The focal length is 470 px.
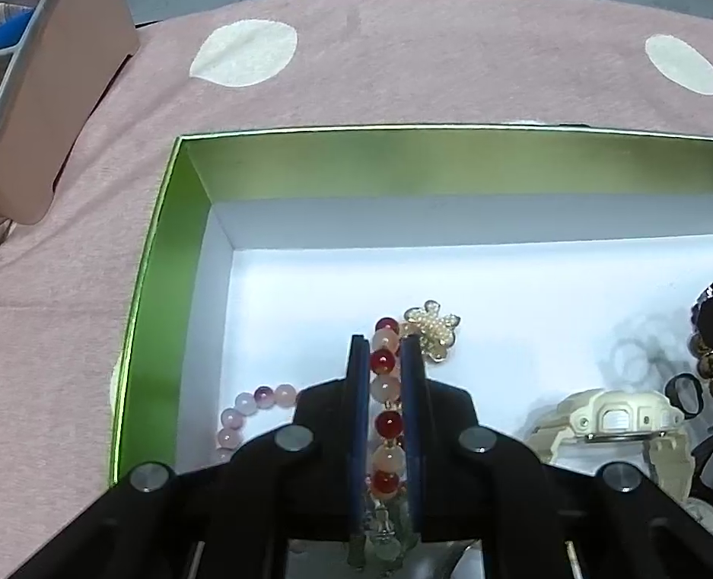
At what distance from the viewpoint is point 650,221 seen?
0.590 feet

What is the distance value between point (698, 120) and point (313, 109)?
0.824 feet

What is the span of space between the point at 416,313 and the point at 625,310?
3.75 inches

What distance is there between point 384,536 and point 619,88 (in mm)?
282

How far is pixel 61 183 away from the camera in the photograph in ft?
0.729

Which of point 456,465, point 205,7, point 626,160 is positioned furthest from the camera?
point 205,7

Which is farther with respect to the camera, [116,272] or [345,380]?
[116,272]

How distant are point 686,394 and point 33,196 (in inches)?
12.99

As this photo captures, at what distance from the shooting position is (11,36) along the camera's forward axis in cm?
19.3

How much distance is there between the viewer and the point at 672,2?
107.5cm

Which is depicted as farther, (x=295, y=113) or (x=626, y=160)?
(x=295, y=113)

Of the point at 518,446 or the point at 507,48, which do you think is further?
the point at 507,48

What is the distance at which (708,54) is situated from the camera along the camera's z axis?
0.266 meters

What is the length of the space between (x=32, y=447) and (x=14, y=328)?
61 mm

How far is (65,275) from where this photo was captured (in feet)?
0.650

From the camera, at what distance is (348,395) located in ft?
0.323

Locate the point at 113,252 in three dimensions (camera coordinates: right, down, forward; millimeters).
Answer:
(-117, -15, 203)

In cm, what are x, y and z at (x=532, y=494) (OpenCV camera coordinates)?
(2.7, 3.4, 6.7)

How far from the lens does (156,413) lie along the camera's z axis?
0.389ft

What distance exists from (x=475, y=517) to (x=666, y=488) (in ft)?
0.390

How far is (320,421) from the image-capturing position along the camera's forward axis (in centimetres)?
9.2

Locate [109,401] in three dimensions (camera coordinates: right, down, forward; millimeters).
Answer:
(-103, 49, 173)

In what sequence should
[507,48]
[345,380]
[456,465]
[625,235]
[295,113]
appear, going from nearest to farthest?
[456,465] → [345,380] → [625,235] → [295,113] → [507,48]
